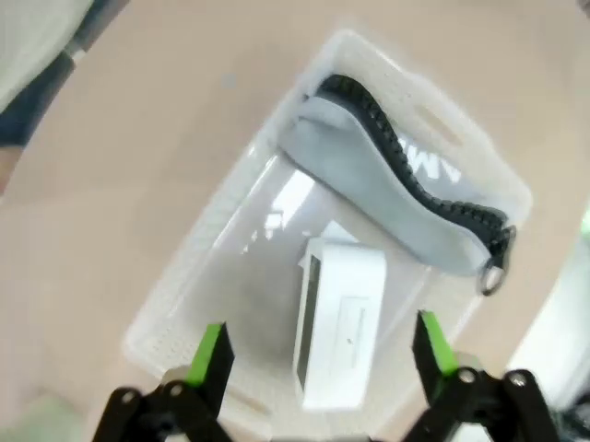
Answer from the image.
1. Tell me how far into the scene the spot at 182,112 sits, measured from the camera.
a: 15.5 cm
b: 27.8 cm
c: 8.6 cm
b
2. Is it the case that the spot at 424,325 is closer to the camera than the spot at 364,200?
a: Yes
b: No
a
3. How far back from the lens is the spot at 419,306?
a: 31.4 cm
b: 3.2 cm
c: 14.7 cm
d: 6.9 cm
a
4. Looking at this photo, what's the depth of the spot at 245,119?
a: 17.2 cm
b: 28.4 cm
b
5. From the camera, how far is the spot at 245,284?
a: 63.3 cm
b: 6.4 cm
c: 13.8 cm
d: 29.6 cm
d
6. Can you tell how far the spot at 30,360 is from the camera?
a: 27.3 cm
b: 14.6 cm
c: 51.1 cm
a
